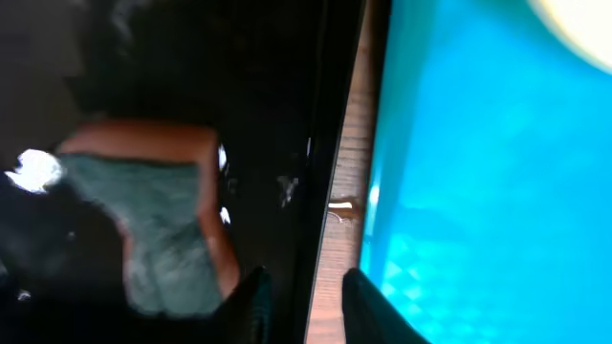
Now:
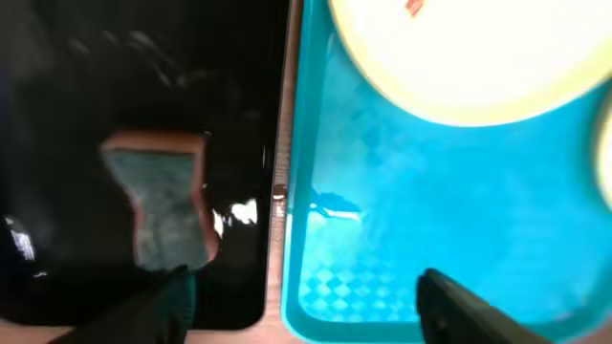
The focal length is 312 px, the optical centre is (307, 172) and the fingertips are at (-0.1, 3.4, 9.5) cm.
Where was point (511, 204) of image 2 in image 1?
out of view
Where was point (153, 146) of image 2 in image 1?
[135, 151]
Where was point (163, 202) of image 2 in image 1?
[155, 231]
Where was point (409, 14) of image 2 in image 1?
out of view
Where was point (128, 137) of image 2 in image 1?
[99, 133]
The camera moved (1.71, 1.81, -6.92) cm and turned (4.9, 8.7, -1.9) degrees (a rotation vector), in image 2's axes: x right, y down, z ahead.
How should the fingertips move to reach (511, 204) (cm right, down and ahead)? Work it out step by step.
Match in image 1: out of view, so can't triangulate
Estimated depth ≈ 23.1 cm
Right of the camera ≈ 15.3 cm
Down from the camera ≈ 2.3 cm
Offset = (right, down, depth) − fingertips = (15.3, 2.3, 23.1) − (-0.1, 3.4, 9.5) = (15.4, -1.1, 13.6) cm
Between the fingers? no
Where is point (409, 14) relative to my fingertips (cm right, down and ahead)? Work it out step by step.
Match in image 1: out of view, so can't triangulate
Estimated depth ≈ 16.6 cm
Right of the camera = (x − centre x) × depth / focal length = (409 − 307) × 16.6 / 312 = 5.4 cm
Down from the camera = (y − centre y) × depth / focal length = (14 − 172) × 16.6 / 312 = -8.4 cm
Offset = (right, down, depth) − fingertips = (5.4, -8.4, 16.6) − (-0.1, 3.4, 9.5) = (5.5, -11.8, 7.1) cm
Between the fingers? no
